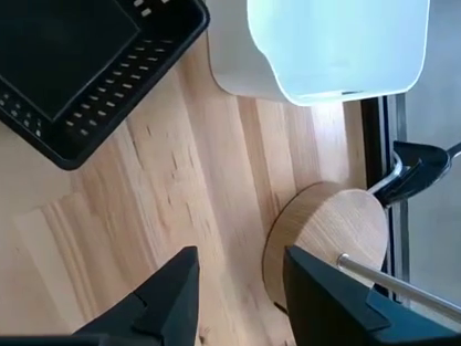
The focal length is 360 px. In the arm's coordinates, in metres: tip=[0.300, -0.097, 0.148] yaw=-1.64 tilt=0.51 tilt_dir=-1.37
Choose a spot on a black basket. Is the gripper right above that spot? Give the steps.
Black basket: pixel (40, 66)
Spot straight below the gripper: (113, 179)
Gap right in the picture ≈ -0.040 m
Gap up in the picture ≈ 0.071 m
Picture right, in the arm's axes = (cos(yaw), sin(yaw)) = (cos(-1.64), sin(-1.64)) = (-0.069, -0.998)
Picture up, in the arm's axes = (-sin(yaw), cos(yaw)) = (0.998, -0.069)
Move = gap right × picture right + gap up × picture up = -0.040 × (-0.069, -0.998) + 0.071 × (0.998, -0.069) = (0.074, 0.035) m
Target = tip + move = (0.300, -0.097) + (0.074, 0.035) = (0.374, -0.062) m
Distance to move = √(0.074² + 0.035²) = 0.082 m
Lined up (within 0.02 m)? 0.082 ≥ 0.02, so no
